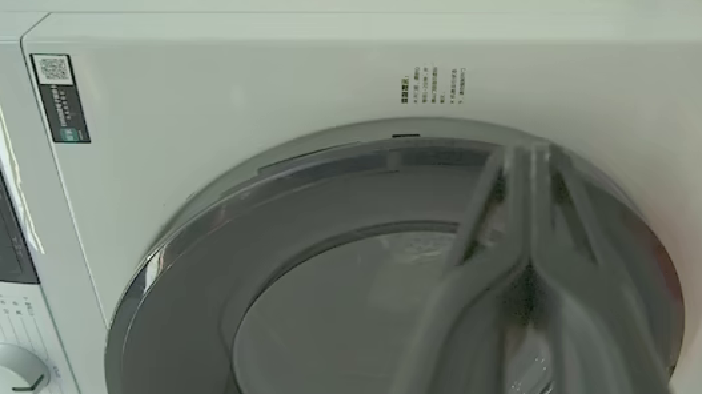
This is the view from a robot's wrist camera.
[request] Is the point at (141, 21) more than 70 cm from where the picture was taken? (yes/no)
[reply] No.
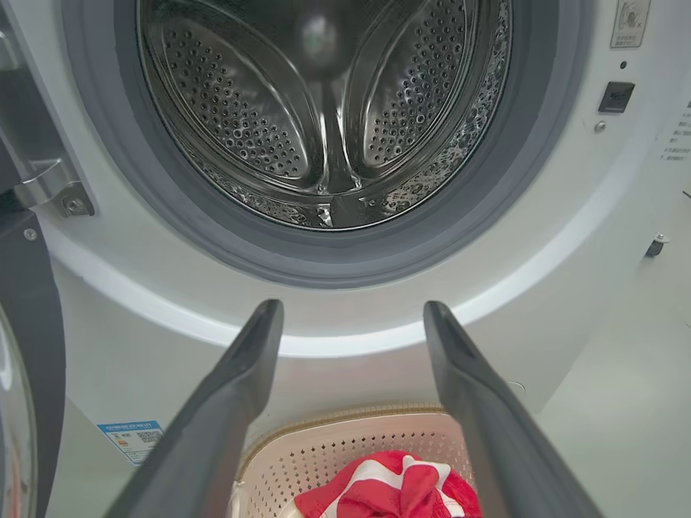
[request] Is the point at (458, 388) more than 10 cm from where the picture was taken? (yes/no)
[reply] No.
